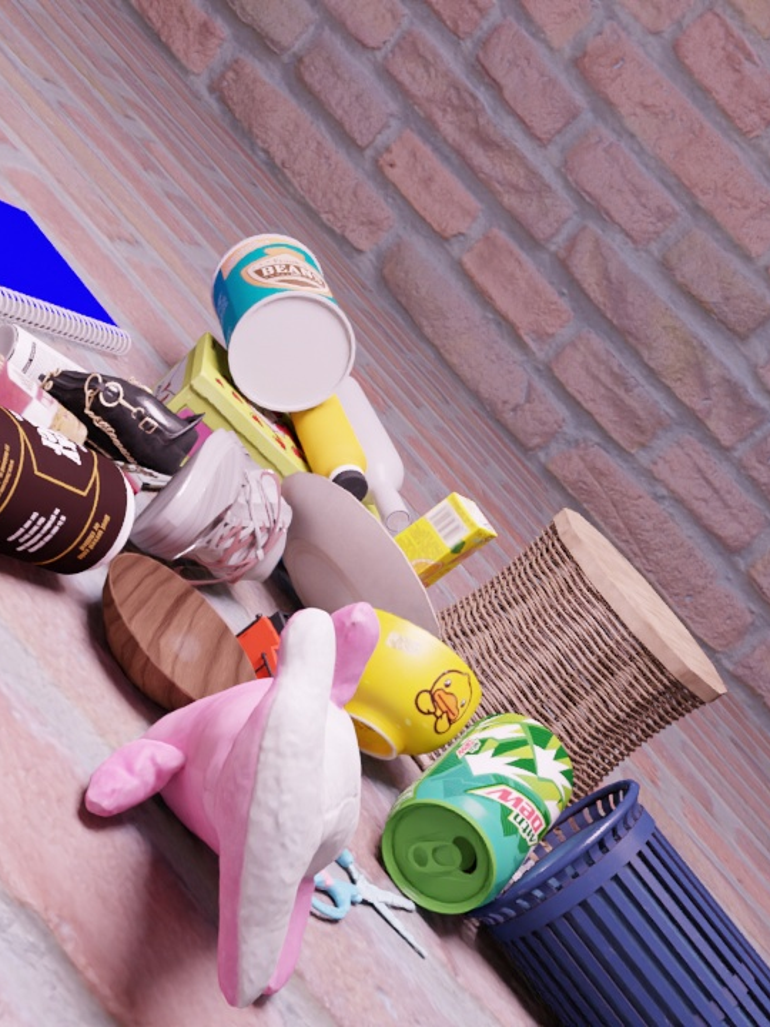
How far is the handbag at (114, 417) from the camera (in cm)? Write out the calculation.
Opposite edges: (52, 372), (186, 461)
Real span across the view ≈ 10.1 cm
Span in the image = sqrt((186 - 52)^2 + (461 - 372)^2) = 161 px
Focal length ≈ 1310 px
Depth = focal length * real span / span in the image = 1310 * 10.1 / 161 = 82.2 cm
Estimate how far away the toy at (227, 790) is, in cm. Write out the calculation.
Opposite edges: (91, 814), (367, 604)
Real span across the view ≈ 16.1 cm
Span in the image = sqrt((367 - 91)^2 + (814 - 604)^2) = 347 px
Depth = focal length * real span / span in the image = 1310 * 16.1 / 347 = 60.8 cm
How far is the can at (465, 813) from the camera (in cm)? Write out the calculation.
Opposite edges: (556, 735), (403, 892)
Real span across the view ≈ 14.2 cm
Span in the image = sqrt((556 - 403)^2 + (892 - 735)^2) = 219 px
Depth = focal length * real span / span in the image = 1310 * 14.2 / 219 = 84.9 cm
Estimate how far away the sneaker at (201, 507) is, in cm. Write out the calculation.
Opposite edges: (235, 435), (134, 548)
Real span across the view ≈ 10.3 cm
Span in the image = sqrt((235 - 134)^2 + (548 - 435)^2) = 152 px
Depth = focal length * real span / span in the image = 1310 * 10.3 / 152 = 88.8 cm
